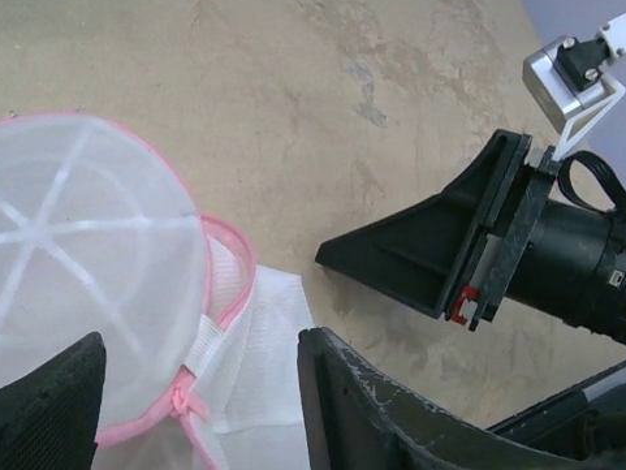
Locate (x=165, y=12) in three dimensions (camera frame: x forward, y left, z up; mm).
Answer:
(355, 96, 144)

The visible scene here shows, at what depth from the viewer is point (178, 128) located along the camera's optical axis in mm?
327

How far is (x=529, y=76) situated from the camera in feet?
1.00

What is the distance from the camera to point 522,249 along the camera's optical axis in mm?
279

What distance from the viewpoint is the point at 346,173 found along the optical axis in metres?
0.41

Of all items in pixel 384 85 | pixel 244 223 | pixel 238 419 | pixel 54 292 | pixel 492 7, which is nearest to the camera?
pixel 54 292

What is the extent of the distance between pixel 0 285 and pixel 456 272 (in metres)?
0.21

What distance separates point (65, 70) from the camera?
29.4 cm

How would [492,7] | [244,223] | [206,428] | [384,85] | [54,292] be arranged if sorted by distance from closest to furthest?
[54,292] → [206,428] → [244,223] → [384,85] → [492,7]

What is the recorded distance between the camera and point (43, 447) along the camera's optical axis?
0.09 m

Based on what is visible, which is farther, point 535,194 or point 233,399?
point 535,194

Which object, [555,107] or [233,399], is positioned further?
[555,107]

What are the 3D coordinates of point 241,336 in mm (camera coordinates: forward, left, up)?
(255, 34, -47)

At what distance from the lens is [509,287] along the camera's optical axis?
0.977ft

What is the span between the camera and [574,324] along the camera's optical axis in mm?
301

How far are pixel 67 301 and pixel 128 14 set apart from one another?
21.2cm

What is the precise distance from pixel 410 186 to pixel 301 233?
12.5cm

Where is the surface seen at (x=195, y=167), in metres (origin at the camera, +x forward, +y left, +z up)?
(0.325, 0.070, 0.040)

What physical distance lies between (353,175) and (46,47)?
21.9 cm

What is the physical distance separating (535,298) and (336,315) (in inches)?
4.41

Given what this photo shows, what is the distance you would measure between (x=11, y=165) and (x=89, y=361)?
0.13 meters

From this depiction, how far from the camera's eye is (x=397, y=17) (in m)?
0.53
